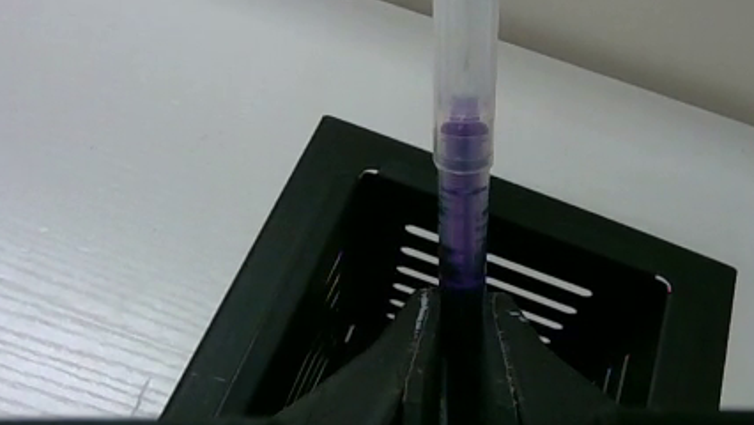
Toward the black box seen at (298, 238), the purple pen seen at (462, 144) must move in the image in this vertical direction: down.
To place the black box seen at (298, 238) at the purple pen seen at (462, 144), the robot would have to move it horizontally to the right in the image.
